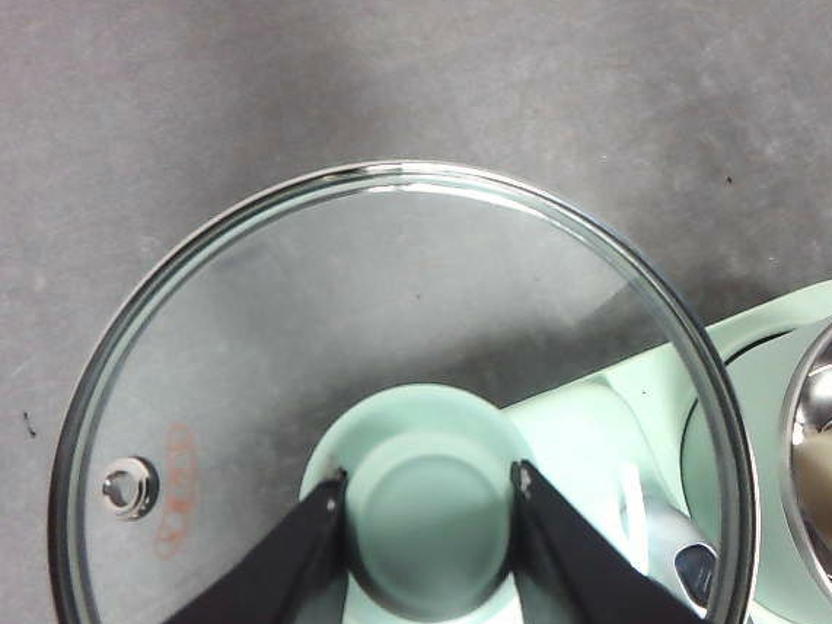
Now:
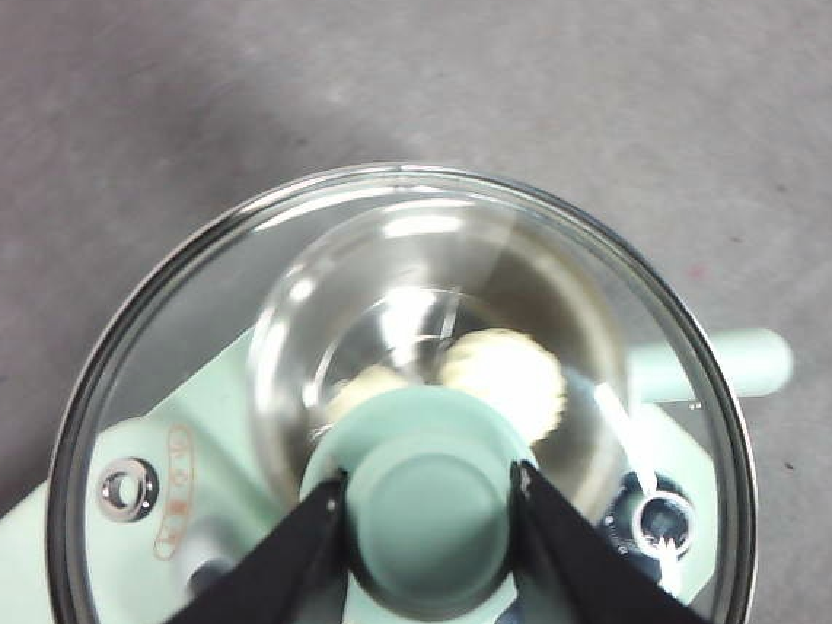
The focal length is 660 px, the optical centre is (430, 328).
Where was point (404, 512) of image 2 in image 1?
moved
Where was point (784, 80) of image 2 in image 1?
out of view
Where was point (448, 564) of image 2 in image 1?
moved
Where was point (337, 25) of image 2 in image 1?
[793, 85]
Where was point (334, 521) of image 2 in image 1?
on the gripper
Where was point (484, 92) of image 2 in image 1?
out of view
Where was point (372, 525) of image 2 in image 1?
moved
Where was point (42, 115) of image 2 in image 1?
[516, 77]
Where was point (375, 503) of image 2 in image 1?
moved
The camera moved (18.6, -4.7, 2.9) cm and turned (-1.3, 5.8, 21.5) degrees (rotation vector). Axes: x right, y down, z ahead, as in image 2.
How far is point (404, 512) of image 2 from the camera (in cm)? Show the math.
Match in image 1: it moved, so can't triangulate
Depth by eye ~ 10.4 cm
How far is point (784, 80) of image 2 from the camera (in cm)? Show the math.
Match in image 1: out of view, so can't triangulate
Depth by eye ~ 47.4 cm
